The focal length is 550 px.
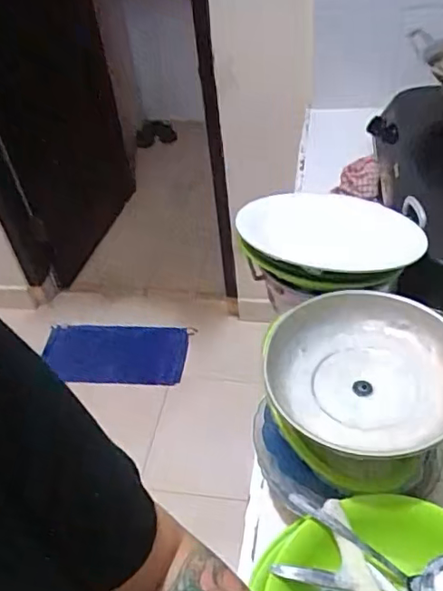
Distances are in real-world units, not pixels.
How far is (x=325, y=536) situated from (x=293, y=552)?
0.035 m

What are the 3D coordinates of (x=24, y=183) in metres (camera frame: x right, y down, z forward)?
(-0.729, -0.413, 2.099)

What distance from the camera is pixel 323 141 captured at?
1353 mm

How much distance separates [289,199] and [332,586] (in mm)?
543

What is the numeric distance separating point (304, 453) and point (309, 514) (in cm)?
8.1

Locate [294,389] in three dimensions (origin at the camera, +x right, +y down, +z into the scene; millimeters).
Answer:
(78, 100, 582)

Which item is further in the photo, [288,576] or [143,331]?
[143,331]

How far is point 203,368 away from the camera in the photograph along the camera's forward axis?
1940 millimetres

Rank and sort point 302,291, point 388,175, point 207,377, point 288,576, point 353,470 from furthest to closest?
point 207,377 → point 388,175 → point 302,291 → point 353,470 → point 288,576

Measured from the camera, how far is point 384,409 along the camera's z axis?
21.54 inches

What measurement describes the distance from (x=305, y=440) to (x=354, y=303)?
0.541 ft

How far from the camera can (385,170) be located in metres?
1.041

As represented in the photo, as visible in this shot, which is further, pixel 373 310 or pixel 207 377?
pixel 207 377

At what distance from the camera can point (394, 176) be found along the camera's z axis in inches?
40.71

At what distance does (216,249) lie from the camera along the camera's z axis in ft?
6.786

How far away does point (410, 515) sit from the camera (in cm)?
50.6

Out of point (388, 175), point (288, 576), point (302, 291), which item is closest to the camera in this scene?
point (288, 576)

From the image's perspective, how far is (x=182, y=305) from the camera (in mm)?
2124

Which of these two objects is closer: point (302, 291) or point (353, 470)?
point (353, 470)

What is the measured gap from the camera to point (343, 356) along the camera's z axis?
0.605m

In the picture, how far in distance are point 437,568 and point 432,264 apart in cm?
43.3

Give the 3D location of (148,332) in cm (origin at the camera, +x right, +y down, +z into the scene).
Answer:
(-25.7, 13.0, 193.9)

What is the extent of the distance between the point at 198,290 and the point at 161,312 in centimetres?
17.6
